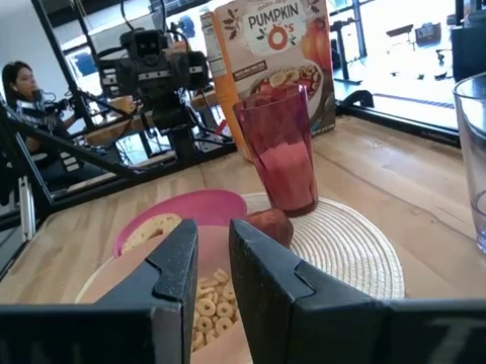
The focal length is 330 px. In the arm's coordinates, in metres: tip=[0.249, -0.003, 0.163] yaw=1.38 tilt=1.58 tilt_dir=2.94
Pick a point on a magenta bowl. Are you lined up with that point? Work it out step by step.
Magenta bowl: pixel (213, 206)
Spot straight below the gripper: below the picture
Error right in the picture ≈ -0.033 m
Error up in the picture ≈ 0.376 m
Picture right, in the arm's axes = (cos(yaw), sin(yaw)) = (cos(1.38), sin(1.38)) = (0.190, 0.982)
Picture up, in the arm's axes = (-sin(yaw), cos(yaw)) = (-0.982, 0.190)
Move = error right × picture right + error up × picture up = -0.033 × (0.190, 0.982) + 0.376 × (-0.982, 0.190) = (-0.376, 0.039) m
Target = tip + move = (0.249, -0.003) + (-0.376, 0.039) = (-0.127, 0.036) m
Distance to move = √((-0.376)² + 0.039²) = 0.378 m
Lined up (within 0.02 m)? 0.378 ≥ 0.02, so no
